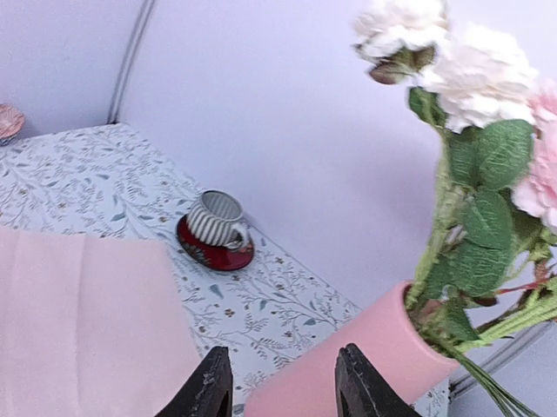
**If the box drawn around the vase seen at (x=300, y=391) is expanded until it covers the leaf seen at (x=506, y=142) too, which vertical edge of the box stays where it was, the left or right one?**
left

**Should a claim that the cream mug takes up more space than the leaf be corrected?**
no

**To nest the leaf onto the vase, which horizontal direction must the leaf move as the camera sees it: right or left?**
left

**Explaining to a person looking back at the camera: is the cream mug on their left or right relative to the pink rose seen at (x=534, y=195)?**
right

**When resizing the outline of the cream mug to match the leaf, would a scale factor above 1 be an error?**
yes

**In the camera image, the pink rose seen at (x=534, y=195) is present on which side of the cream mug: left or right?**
right

